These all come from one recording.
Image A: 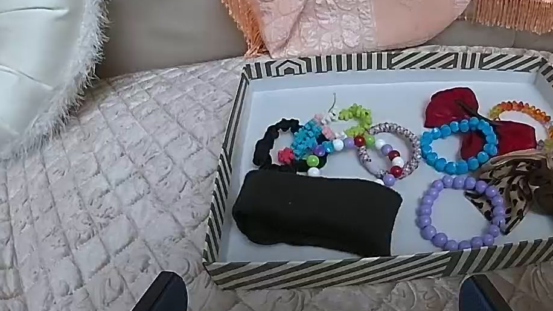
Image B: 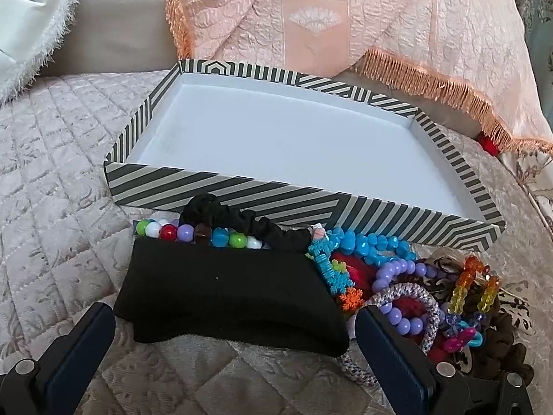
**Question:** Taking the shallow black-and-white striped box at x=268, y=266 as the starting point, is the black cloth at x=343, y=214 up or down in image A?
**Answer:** up

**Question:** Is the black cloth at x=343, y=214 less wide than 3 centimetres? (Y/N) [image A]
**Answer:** N

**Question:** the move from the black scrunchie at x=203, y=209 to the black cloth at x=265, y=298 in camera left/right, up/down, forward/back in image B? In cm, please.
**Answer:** right by 2.9, then down by 3.9, then back by 2.7

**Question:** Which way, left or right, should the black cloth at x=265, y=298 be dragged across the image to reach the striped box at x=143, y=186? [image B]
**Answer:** left

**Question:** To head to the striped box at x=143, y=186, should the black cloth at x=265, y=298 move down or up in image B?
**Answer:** up

